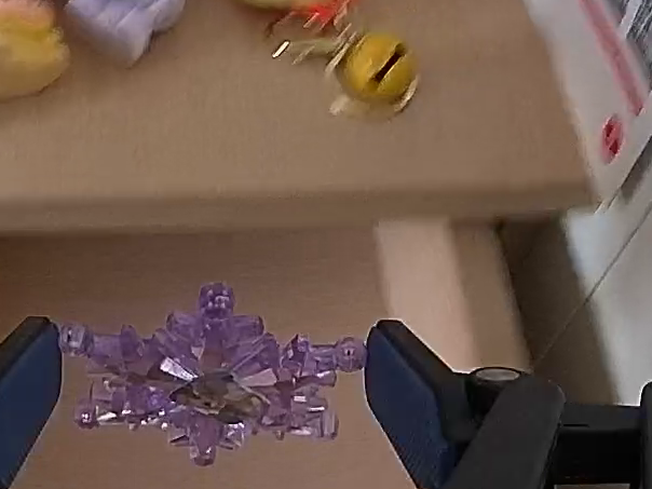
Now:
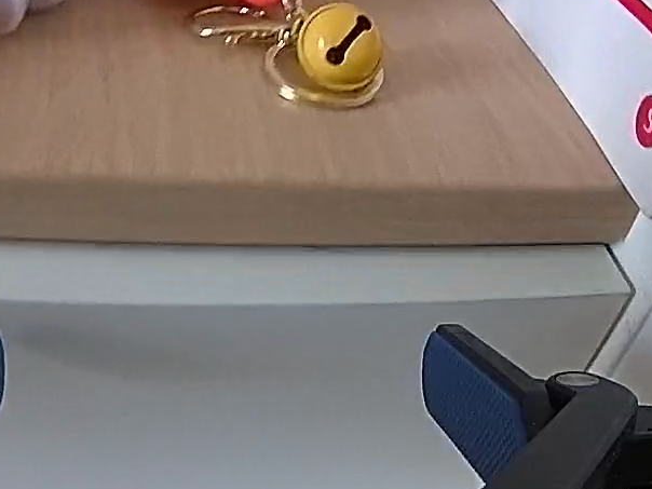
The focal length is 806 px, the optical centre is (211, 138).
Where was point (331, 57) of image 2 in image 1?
[374, 79]
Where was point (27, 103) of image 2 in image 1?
[151, 127]
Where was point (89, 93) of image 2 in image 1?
[195, 114]
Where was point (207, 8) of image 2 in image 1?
[280, 20]
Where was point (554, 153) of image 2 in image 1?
[542, 148]
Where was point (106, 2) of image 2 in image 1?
[202, 19]
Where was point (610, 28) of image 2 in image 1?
[593, 52]
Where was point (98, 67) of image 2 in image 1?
[200, 88]
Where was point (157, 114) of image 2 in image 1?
[245, 133]
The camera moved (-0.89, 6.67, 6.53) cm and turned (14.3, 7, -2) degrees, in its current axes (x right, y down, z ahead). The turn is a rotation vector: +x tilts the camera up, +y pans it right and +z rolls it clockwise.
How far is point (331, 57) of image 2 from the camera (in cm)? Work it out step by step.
Match in image 1: (374, 79)
Lens distortion: small
Corrected for the turn = (374, 79) rotated by (-14.3, -7, 2) degrees = (273, 285)
Disparity in y = 285 - 57 = 228 px
Pixels from centre = 285 - 138 = 147 px
Depth = (focal length * move down - pixels from centre * move ahead) / disparity = (806 * 6.67 - 147 * 6.53) / 228 = (5376.02 - 959.91) / 228 = 4416.11 / 228 = 19.4 cm
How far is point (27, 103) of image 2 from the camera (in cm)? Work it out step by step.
Match in image 1: (151, 127)
Lens distortion: small
Corrected for the turn = (151, 127) rotated by (-14.3, -7, 2) degrees = (44, 330)
Disparity in y = 330 - 103 = 227 px
Pixels from centre = 330 - 138 = 192 px
Depth = (focal length * move down - pixels from centre * move ahead) / disparity = (806 * 6.67 - 192 * 6.53) / 227 = (5376.02 - 1253.76) / 227 = 4122.26 / 227 = 18.2 cm
